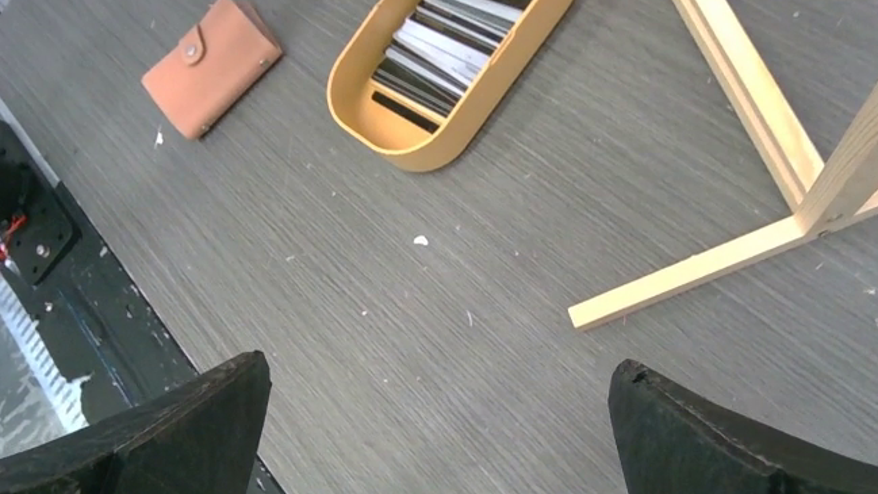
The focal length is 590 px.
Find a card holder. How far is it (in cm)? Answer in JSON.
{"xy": [225, 53], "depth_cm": 46.7}
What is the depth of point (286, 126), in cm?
45.9
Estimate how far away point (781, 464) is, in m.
0.08
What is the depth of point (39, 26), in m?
0.61
